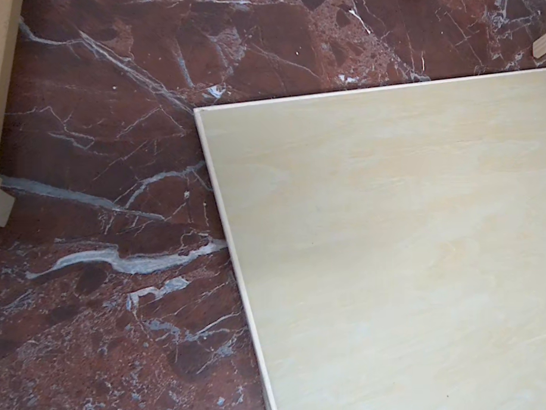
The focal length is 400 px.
Is the separation between the spot at [427, 396] and the camera under 0.14 m? -> no
How far does the spot at [230, 52] lie from the point of view of this shot? Tell me briefly. -> Depth: 0.34 m.
Estimate how far the spot at [173, 75] lies from the spot at [281, 337] in the physical scene. Tell me briefly. -> Approximately 0.19 m.
How far does the camera sit from the spot at [281, 337]? Tell me briefly. -> Maybe 0.28 m.
Guess how far the spot at [274, 235] is from the lens. Tell me briefly. -> Maybe 0.29 m.
how far is it the spot at [427, 396] to the spot at [249, 305]
Tell me briefly. -> Straight line: 0.16 m.
If I'm looking through this camera, how far away is the spot at [150, 124]? Answer in a sentence. -> Its depth is about 0.31 m.
What depth would a depth sensor at the camera report for the spot at [173, 75]? Tell me briefly. -> Approximately 0.32 m.
